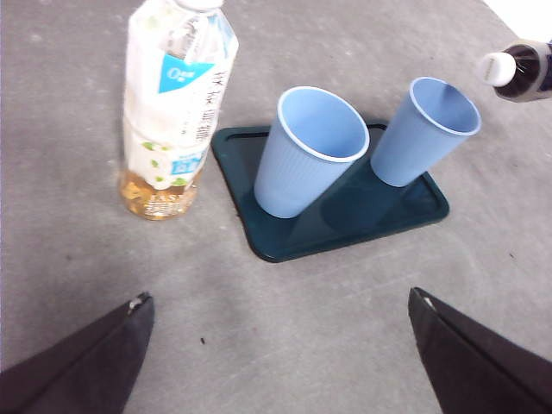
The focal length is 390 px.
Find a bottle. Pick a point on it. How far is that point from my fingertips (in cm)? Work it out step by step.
Where the fingertips would meet: at (285, 301), depth ~ 12.3 cm
Bottle: at (183, 42), depth ~ 21.8 cm
Ahead = object depth - fingertip depth = 21.8 - 12.3 = 9.5 cm
Right of the fingertips ~ -5.6 cm
Down from the fingertips ~ -12.1 cm
Straight-line distance = sqrt(ahead**2 + right**2 + down**2) = sqrt(9.5**2 + (-5.6)**2 + (-12.1)**2) = 16.4 cm
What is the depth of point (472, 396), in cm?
8.8
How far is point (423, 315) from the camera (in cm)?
11.0
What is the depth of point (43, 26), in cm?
42.7
